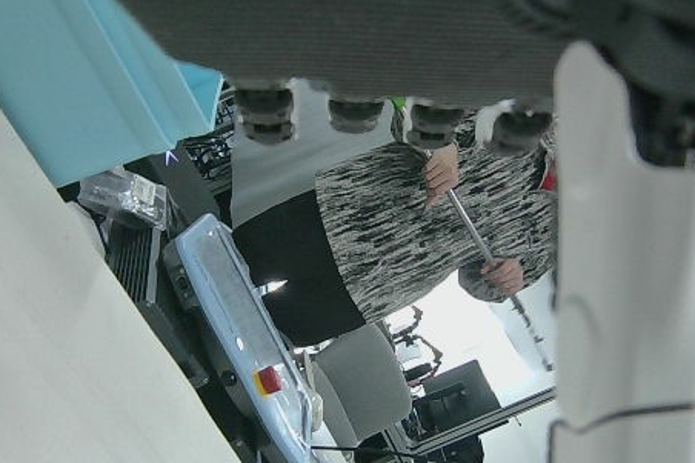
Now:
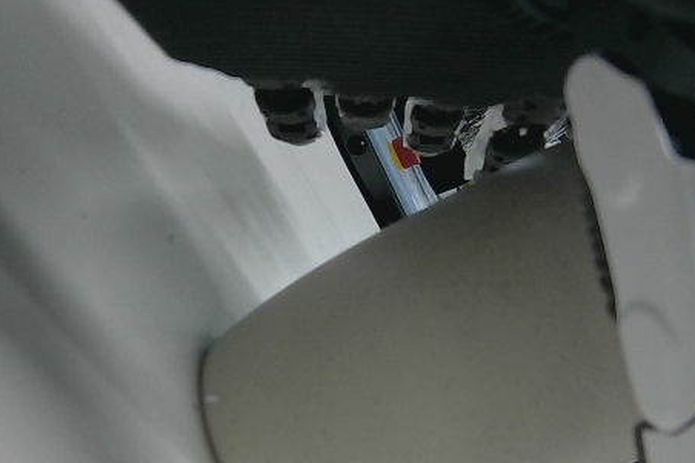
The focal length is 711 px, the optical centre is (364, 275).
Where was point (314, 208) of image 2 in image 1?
out of view
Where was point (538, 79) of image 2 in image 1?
on the gripper
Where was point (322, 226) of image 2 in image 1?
out of view
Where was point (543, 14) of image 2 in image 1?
on the gripper
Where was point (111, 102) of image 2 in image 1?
out of view
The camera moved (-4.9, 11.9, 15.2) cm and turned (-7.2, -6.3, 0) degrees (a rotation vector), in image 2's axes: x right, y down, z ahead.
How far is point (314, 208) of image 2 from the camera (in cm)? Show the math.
Same point in image 1: out of view, so can't triangulate
Depth ≈ 36.3 cm
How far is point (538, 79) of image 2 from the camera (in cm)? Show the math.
Same point in image 1: it moves with the camera, so can't triangulate
Depth ≈ 9.4 cm
